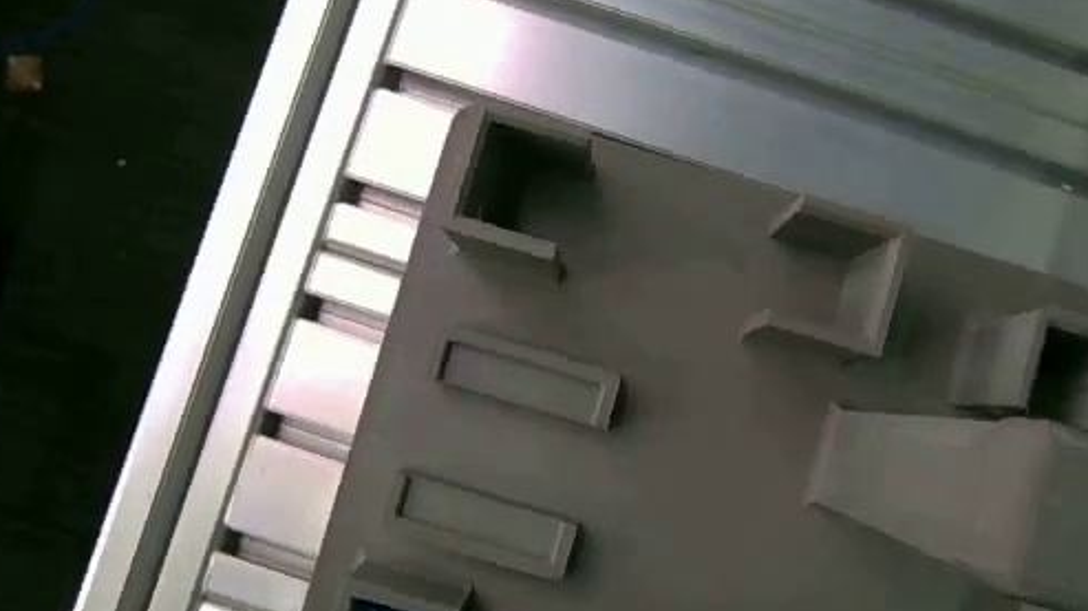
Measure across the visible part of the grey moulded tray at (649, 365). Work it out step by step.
True span ≈ 21.4 cm
Edge pixels: (363, 415), (1017, 608)
Span in the image = √((1017 - 363)² + (608 - 415)²) = 682 px
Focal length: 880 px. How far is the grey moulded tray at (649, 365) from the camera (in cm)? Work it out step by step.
Distance from the camera = focal length × true span / span in the image = 880 × 21.4 / 682 = 27.6 cm
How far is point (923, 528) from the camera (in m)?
0.172
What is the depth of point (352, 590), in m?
0.248
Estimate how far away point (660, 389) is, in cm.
27.3
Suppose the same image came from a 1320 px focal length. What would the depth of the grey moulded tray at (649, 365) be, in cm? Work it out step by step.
Distance from the camera = focal length × true span / span in the image = 1320 × 21.4 / 682 = 41.4 cm
